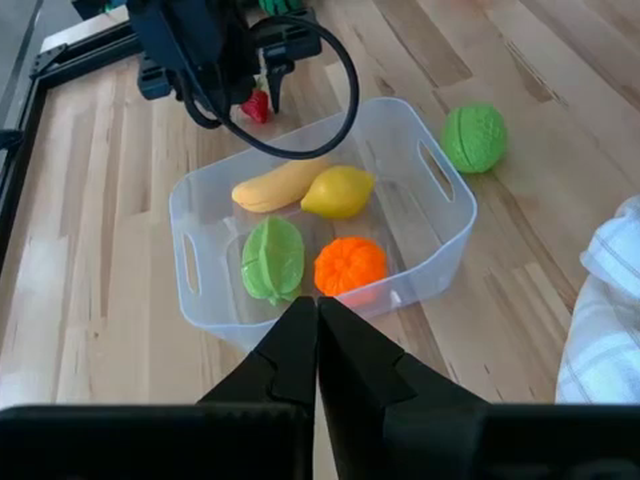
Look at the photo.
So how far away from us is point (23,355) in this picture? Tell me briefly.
The camera is separated from point (23,355) by 37.5 centimeters.
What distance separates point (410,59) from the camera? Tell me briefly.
The depth at point (410,59) is 47.5 centimeters.
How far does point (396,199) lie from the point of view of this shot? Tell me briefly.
Point (396,199) has a depth from the camera of 37.7 centimeters.
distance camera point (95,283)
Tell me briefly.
The range from the camera to point (95,283) is 40.2 centimeters.
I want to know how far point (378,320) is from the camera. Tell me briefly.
Point (378,320) sits 32.3 centimeters from the camera.
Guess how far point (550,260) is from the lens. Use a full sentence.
From the viewpoint of this photo, point (550,260) is 31.9 centimeters away.
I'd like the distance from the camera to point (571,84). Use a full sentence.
From where the picture was taken, point (571,84) is about 40.5 centimeters away.
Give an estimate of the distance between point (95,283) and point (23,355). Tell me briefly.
The 3D distance between point (95,283) and point (23,355) comes to 9.0 centimeters.
